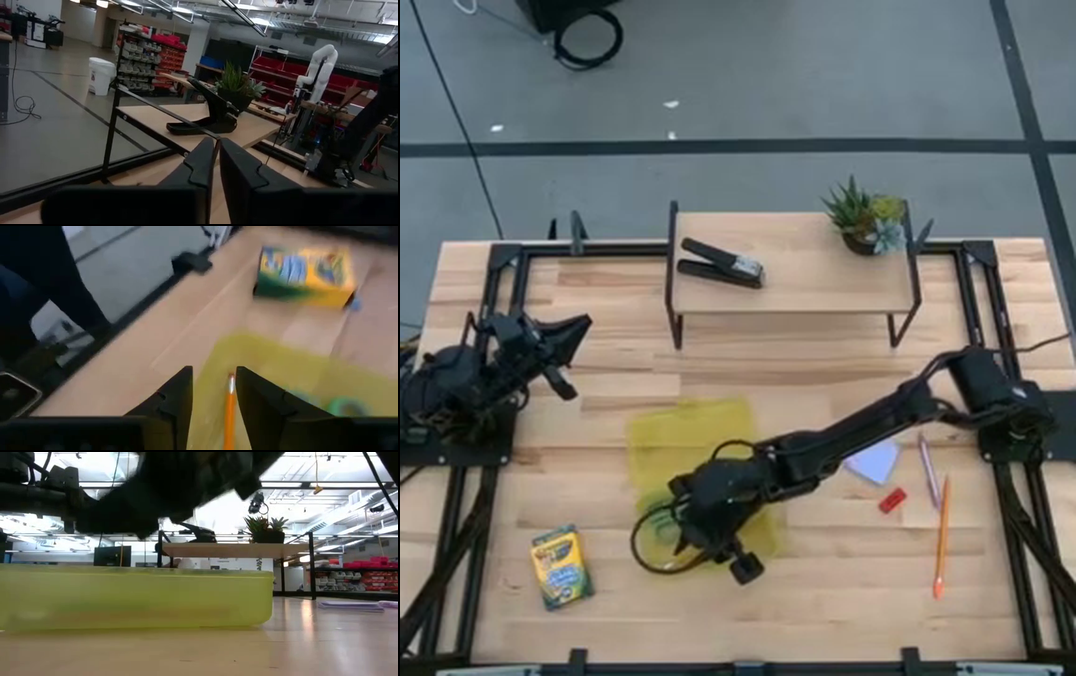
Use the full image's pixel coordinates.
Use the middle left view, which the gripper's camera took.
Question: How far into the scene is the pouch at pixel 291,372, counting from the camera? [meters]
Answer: 0.183 m

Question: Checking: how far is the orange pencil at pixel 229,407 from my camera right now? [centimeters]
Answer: 16.6 cm

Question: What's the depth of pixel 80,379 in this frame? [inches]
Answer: 7.8 in

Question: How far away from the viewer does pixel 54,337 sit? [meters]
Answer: 0.190 m

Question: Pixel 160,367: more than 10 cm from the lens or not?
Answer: Yes

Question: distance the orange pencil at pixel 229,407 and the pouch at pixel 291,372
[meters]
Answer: 0.067 m

